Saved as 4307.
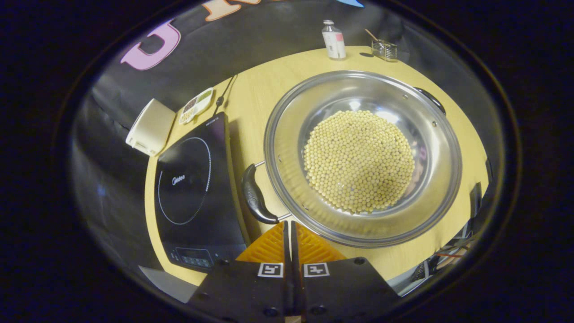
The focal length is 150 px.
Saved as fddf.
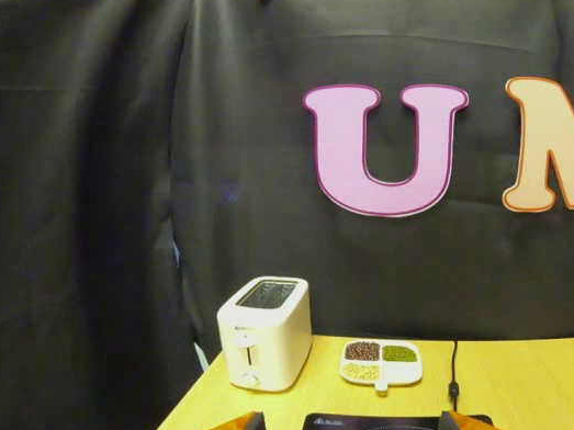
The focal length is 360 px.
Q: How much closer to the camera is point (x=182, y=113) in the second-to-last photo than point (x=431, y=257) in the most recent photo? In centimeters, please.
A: 21.7 centimeters
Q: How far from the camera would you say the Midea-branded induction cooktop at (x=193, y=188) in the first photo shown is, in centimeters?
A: roughly 21.1 centimeters
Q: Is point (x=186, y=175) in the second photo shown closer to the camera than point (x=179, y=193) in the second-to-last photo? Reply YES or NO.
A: NO
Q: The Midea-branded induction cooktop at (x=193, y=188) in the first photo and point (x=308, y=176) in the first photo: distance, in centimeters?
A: roughly 20.2 centimeters
